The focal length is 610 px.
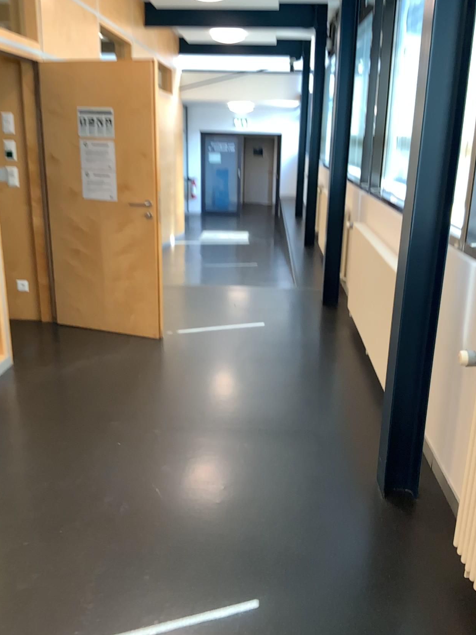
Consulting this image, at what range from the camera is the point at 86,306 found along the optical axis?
4.99 m

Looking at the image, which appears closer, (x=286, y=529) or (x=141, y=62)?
(x=286, y=529)

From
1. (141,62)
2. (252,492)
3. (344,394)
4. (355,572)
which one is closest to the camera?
(355,572)

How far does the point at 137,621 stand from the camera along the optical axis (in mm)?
2023

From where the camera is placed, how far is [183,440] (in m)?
3.21

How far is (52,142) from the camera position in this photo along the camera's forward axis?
469cm

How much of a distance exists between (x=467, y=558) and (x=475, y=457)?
1.12 feet

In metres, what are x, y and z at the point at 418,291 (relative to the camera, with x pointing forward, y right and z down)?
(2.49, 0.74, -0.11)

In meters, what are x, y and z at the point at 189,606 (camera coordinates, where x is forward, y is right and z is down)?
(2.08, -0.16, 0.98)

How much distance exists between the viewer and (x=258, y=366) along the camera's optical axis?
424cm

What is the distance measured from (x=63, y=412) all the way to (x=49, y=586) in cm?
144

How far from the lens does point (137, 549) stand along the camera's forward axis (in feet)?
7.75

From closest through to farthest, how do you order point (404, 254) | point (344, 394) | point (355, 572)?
point (355, 572)
point (404, 254)
point (344, 394)

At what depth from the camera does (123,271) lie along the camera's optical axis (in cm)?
477

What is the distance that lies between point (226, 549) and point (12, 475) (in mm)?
1130

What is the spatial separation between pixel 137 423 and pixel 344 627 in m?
1.70

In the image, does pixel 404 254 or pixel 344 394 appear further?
pixel 344 394

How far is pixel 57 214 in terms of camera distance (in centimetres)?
484

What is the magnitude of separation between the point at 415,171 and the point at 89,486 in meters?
1.96

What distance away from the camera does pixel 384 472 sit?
2.76m

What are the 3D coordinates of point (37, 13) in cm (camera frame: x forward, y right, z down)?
(434, -141, -214)

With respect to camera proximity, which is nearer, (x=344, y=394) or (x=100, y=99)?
(x=344, y=394)

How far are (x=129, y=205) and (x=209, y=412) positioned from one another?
1.86 m
